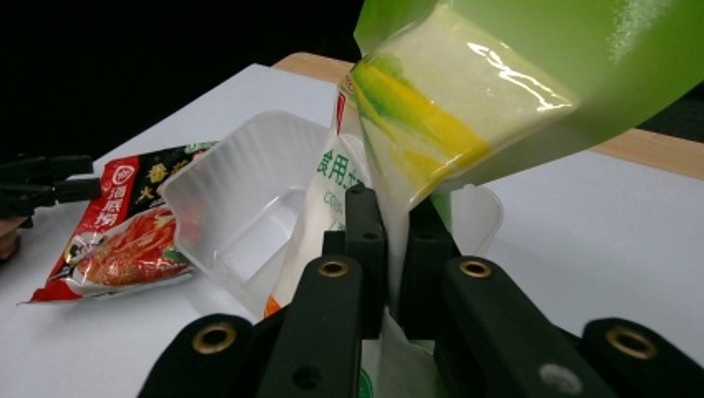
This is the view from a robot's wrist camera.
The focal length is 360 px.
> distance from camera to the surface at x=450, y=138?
8.5 cm
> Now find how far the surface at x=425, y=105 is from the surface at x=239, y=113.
47.5 cm
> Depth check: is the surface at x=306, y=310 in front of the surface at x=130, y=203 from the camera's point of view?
yes
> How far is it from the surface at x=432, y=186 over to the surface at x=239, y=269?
27.9 cm
